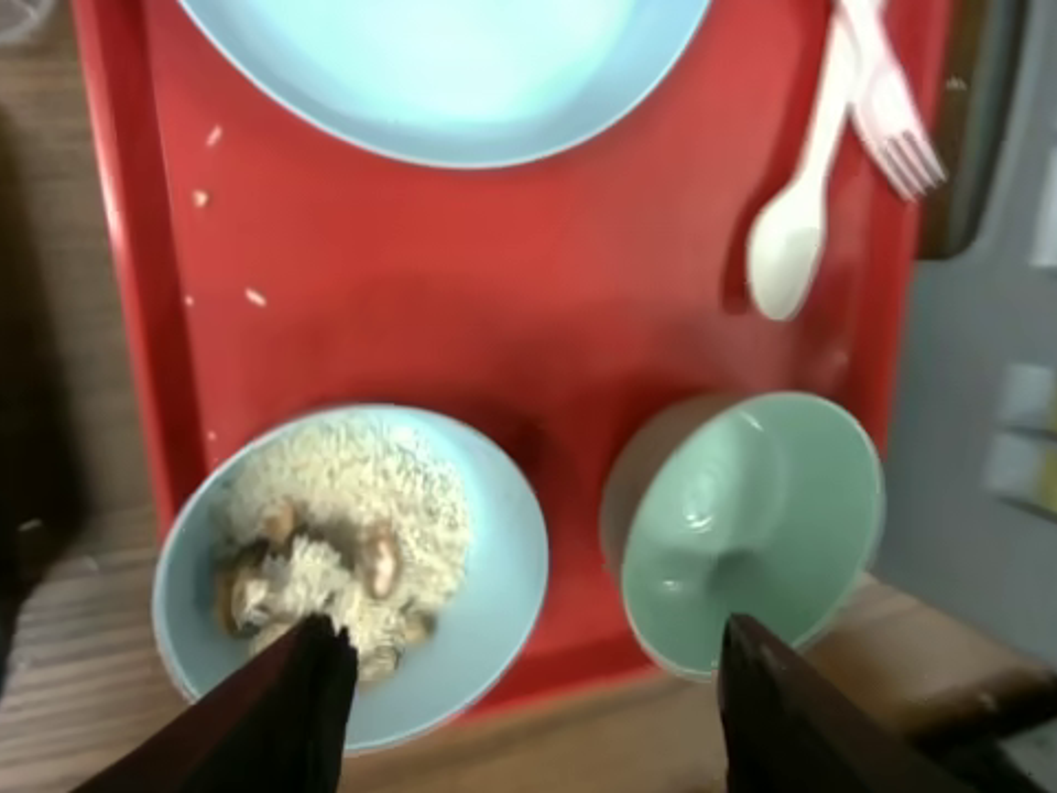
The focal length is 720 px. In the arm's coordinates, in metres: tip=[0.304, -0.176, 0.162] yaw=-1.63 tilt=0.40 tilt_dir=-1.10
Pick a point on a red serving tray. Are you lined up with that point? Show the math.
Red serving tray: pixel (514, 298)
Spot straight below the gripper: (368, 378)
Gap right in the image ≈ 0.054 m
Gap up in the image ≈ 0.026 m
Image right, in the arm's axes = (cos(yaw), sin(yaw)) = (cos(-1.63), sin(-1.63)) = (-0.059, -0.998)
Image up, in the arm's axes = (-sin(yaw), cos(yaw)) = (0.998, -0.059)
Move = gap right · image right + gap up · image up = 0.054 · (-0.059, -0.998) + 0.026 · (0.998, -0.059) = (0.023, -0.055) m
Target = tip + move = (0.304, -0.176) + (0.023, -0.055) = (0.327, -0.231) m
Length of the move = √(0.023² + (-0.055)²) = 0.060 m
Lined up (within 0.02 m)? 0.060 ≥ 0.02, so no
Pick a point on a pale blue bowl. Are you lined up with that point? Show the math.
Pale blue bowl: pixel (454, 668)
Spot straight below the gripper: (368, 378)
Gap right in the image ≈ 0.020 m
Gap up in the image ≈ -0.098 m
Image right, in the arm's axes = (cos(yaw), sin(yaw)) = (cos(-1.63), sin(-1.63)) = (-0.059, -0.998)
Image up, in the arm's axes = (-sin(yaw), cos(yaw)) = (0.998, -0.059)
Move = gap right · image right + gap up · image up = 0.020 · (-0.059, -0.998) + (-0.098) · (0.998, -0.059) = (-0.099, -0.014) m
Target = tip + move = (0.304, -0.176) + (-0.099, -0.014) = (0.205, -0.190) m
Length of the move = √((-0.099)² + (-0.014)²) = 0.100 m
Lined up (within 0.02 m)? 0.100 ≥ 0.02, so no
